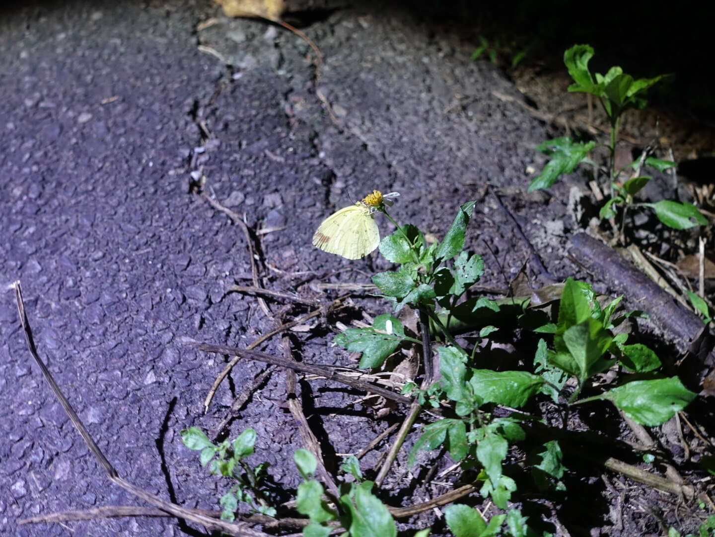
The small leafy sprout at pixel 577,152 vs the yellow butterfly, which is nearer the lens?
yellow butterfly
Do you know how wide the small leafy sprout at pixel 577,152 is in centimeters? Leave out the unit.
8.8
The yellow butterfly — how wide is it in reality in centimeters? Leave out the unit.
2.2
